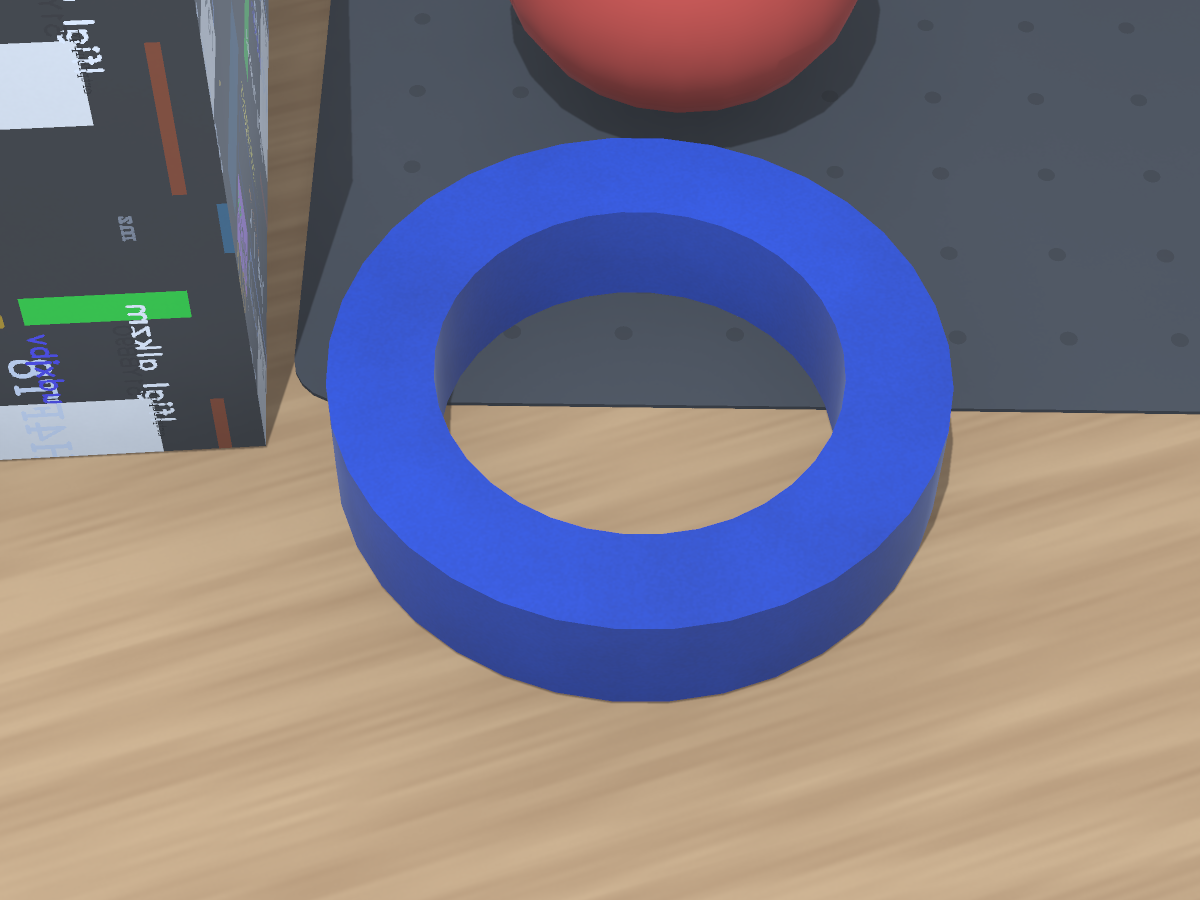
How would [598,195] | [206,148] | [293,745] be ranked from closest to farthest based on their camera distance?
[206,148]
[293,745]
[598,195]

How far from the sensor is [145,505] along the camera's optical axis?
1.540ft

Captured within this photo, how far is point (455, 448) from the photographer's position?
44.7 cm

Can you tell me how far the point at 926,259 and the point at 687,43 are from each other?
0.221ft

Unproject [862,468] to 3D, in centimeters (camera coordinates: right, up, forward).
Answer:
(4.7, -0.3, 44.5)

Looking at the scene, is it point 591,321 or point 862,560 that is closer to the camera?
point 862,560

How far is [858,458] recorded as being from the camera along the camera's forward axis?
0.447 metres

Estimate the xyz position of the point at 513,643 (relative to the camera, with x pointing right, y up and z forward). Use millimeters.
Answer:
(-15, -34, 437)

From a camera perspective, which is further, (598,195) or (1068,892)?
(598,195)

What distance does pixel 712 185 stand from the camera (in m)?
0.486

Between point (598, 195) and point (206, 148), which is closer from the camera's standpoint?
point (206, 148)

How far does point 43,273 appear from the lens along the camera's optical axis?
433mm

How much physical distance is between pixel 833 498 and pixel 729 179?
0.257 feet

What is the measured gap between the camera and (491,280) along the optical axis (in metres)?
0.479

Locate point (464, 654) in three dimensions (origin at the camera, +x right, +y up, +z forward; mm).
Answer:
(-24, -37, 449)

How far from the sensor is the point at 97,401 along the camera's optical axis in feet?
1.516

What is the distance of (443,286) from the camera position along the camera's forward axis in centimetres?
47.0

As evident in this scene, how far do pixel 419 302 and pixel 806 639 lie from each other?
0.318 ft

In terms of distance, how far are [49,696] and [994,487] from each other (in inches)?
7.08

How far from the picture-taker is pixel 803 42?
497 mm

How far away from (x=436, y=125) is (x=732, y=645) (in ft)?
0.497

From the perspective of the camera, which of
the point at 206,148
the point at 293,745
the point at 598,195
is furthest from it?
the point at 598,195
